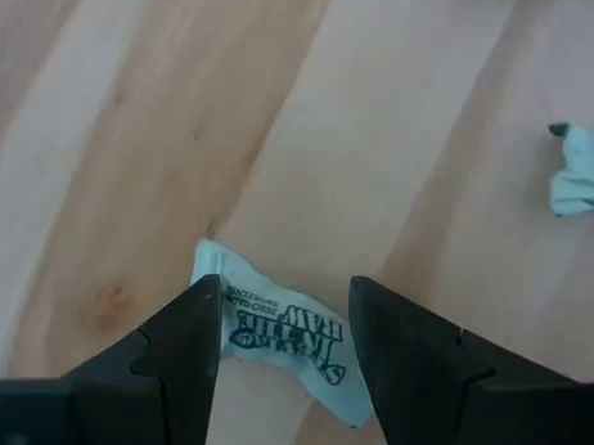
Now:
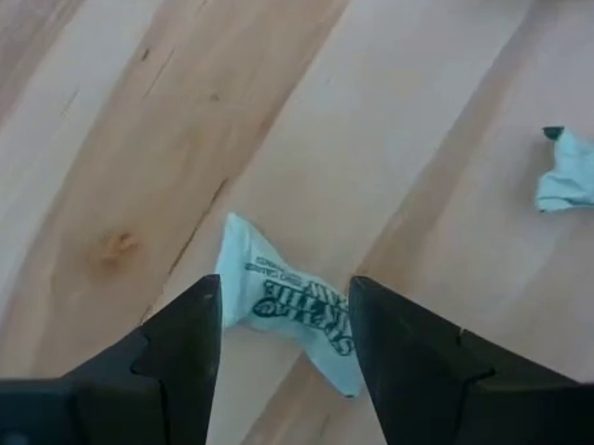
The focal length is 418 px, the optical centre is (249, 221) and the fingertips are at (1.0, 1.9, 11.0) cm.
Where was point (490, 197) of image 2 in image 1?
[501, 204]
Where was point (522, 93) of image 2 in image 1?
[520, 92]
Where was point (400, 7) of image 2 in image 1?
[380, 13]
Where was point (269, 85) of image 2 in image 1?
[252, 112]
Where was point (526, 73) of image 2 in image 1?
[521, 71]
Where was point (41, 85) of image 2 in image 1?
[13, 146]
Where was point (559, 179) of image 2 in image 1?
[574, 179]
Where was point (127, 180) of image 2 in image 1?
[115, 231]
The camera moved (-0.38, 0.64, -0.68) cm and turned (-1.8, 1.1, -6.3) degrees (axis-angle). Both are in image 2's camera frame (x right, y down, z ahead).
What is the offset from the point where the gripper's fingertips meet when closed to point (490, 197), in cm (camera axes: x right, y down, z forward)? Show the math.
Same point in image 1: (501, 204)
Lens distortion: small
Corrected for the turn = (501, 204) rotated by (1.8, -1.1, 6.3) degrees = (491, 218)
Parallax in y = 218 - 197 = 21 px
Pixels from centre = 218 - 221 = -3 px
Depth = (focal length * move down - pixels from centre * move ahead) / parallax = (418 * 0.64 - (-3) * (-0.68)) / 21 = (267.52 - 2.04) / 21 = 265.48 / 21 = 12.6 cm
Right of the camera = (x - centre x) * depth / focal length = (490 - 249) * 12.6 / 418 = 7.3 cm
Down from the camera = (y - centre y) * depth / focal length = (197 - 221) * 12.6 / 418 = -0.7 cm
Offset = (right, down, depth) - fingertips = (7.3, -0.7, 12.6) - (1.0, 1.9, 11.0) = (6.3, -2.6, 1.6) cm
Between the fingers? no
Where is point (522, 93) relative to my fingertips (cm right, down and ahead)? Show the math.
Same point in image 1: (520, 92)
Lens distortion: small, but the parallax is too slight for a reliable depth
Depth by eye: about 11.7 cm
Right of the camera: about 7.8 cm
Down from the camera: about -3.6 cm
Offset = (right, down, depth) - fingertips = (7.8, -3.6, 11.7) - (1.0, 1.9, 11.0) = (6.8, -5.5, 0.7) cm
Between the fingers? no
